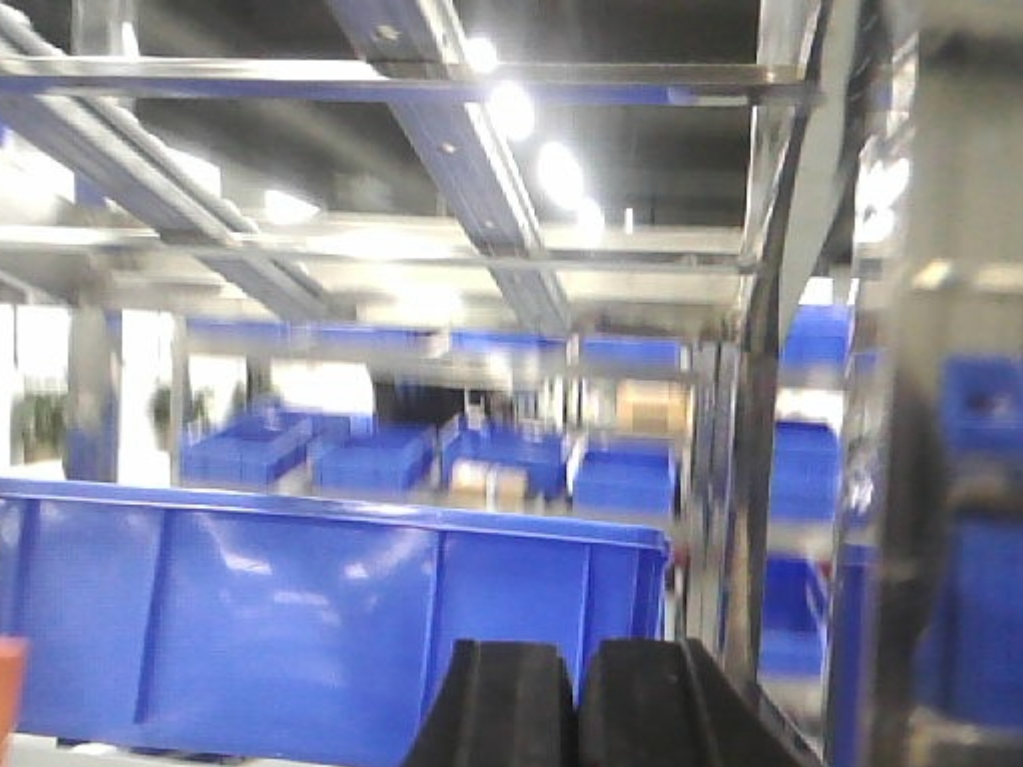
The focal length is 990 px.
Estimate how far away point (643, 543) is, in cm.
64.1
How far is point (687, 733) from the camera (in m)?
0.09
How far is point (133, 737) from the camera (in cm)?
65.5
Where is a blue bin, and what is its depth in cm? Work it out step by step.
Position in the image: (255, 625)
Opposite edges: (307, 759), (327, 501)
Span in pixels = √((327 - 307)² + (759 - 501)²) = 259 px
Physical span ≈ 16.8 cm
Depth = focal length · physical span / span in pixels = 990 · 16.8 / 259 = 64.2 cm
